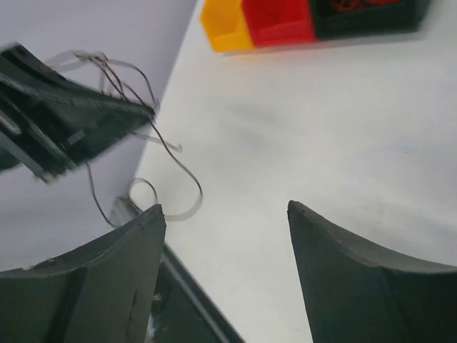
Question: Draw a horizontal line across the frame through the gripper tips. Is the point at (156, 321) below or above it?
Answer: The point at (156, 321) appears below the gripper tips in the frame.

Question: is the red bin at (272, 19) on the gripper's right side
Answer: Yep

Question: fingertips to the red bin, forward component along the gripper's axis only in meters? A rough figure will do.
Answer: Close to 0.38m.

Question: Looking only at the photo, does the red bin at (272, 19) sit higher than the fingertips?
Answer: Yep.

